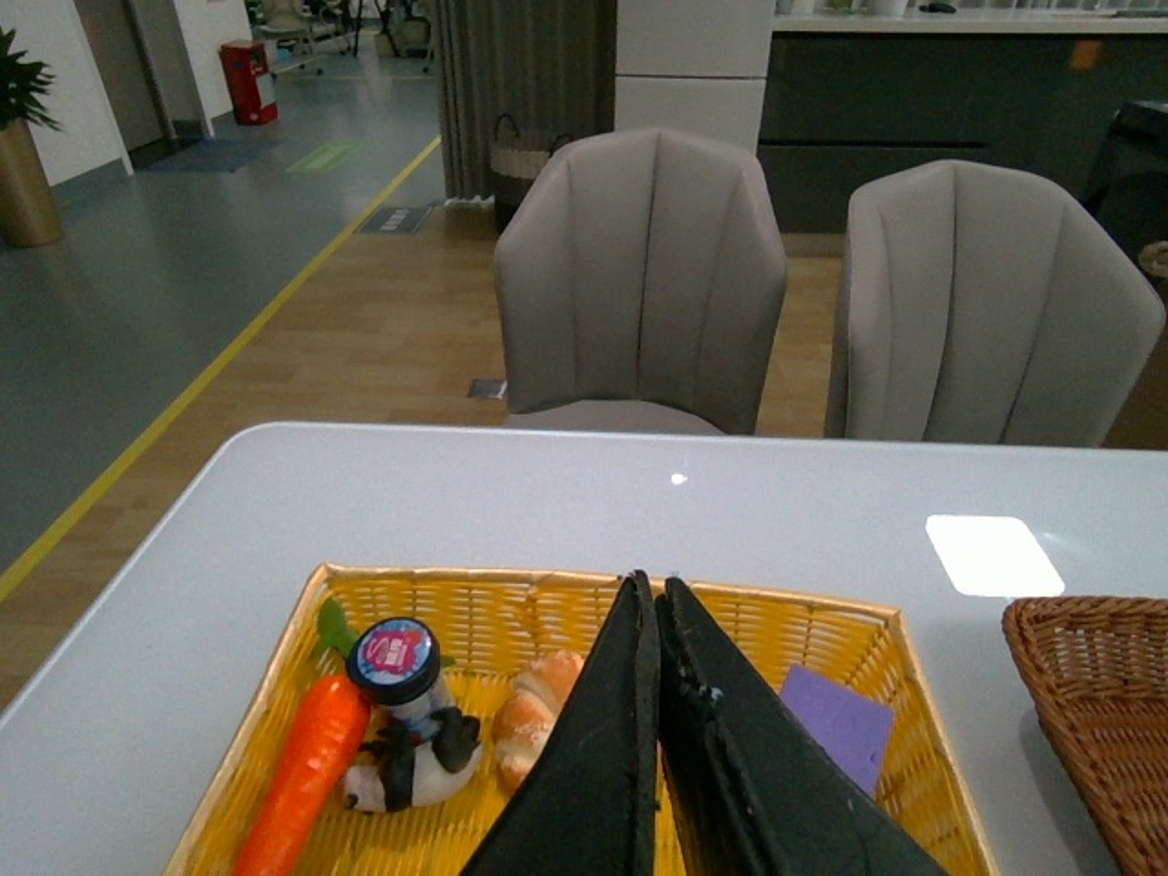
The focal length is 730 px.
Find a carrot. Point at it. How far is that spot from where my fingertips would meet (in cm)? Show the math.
Where the fingertips would meet: pixel (645, 601), depth ≈ 10.2 cm
Carrot: pixel (331, 721), depth ≈ 38.9 cm
Forward = object depth - fingertip depth = 38.9 - 10.2 = 28.7 cm
Right of the fingertips ≈ -14.4 cm
Down from the fingertips ≈ 12.6 cm
Distance = sqrt(forward^2 + right^2 + down^2) = sqrt(28.7^2 + (-14.4)^2 + 12.6^2) = 34.5 cm
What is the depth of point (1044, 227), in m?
0.93
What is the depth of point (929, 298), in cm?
94.5
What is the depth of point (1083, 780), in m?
0.36
